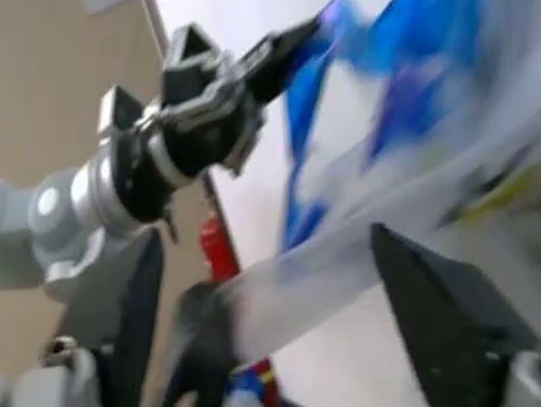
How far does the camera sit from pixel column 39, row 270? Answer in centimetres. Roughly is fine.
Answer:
roughly 43 centimetres
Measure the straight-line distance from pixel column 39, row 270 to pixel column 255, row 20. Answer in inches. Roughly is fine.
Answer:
roughly 18 inches
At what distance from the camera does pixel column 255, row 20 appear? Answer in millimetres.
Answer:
roughly 715 millimetres
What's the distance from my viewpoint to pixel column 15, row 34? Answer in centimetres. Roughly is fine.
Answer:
roughly 197 centimetres
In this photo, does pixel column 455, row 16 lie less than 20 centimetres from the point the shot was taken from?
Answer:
nope
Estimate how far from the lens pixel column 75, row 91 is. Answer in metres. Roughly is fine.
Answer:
roughly 2.05 metres
